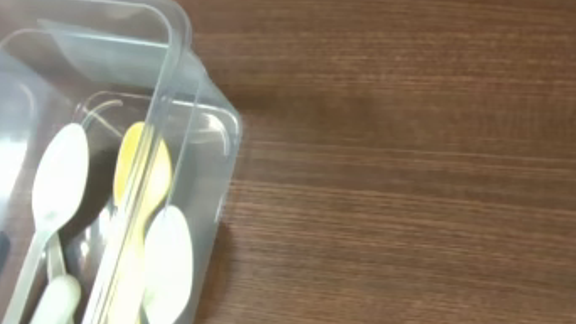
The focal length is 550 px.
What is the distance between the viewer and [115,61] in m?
0.31

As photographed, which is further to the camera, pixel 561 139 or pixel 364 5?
pixel 364 5

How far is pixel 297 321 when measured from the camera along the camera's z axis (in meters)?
0.28

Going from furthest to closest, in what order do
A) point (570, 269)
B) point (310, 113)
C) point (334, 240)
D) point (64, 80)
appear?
point (64, 80) > point (310, 113) > point (334, 240) > point (570, 269)

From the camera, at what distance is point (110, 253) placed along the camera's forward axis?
299mm

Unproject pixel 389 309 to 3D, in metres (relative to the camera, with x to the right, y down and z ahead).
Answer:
(0.051, 0.073, 0.268)

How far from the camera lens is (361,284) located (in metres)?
0.28

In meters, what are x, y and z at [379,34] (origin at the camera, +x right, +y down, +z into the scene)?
(0.054, -0.074, 0.316)

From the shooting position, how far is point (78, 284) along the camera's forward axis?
29.8 centimetres

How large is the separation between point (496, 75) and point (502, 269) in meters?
0.11

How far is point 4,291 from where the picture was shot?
1.083ft

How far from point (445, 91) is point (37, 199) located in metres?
0.24

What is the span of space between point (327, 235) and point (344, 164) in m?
0.04

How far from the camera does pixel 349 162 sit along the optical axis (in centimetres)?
29.7

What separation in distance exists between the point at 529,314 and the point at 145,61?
0.755ft

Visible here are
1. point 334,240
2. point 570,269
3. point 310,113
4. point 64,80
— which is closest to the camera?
point 570,269

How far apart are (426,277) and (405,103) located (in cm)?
9.5

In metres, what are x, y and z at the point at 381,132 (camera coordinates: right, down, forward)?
(0.052, -0.016, 0.297)

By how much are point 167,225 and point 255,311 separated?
0.208 ft

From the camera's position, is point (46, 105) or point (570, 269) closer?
point (570, 269)

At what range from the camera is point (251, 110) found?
323mm

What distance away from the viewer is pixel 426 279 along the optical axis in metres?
0.27

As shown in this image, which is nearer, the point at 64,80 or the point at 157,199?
the point at 157,199
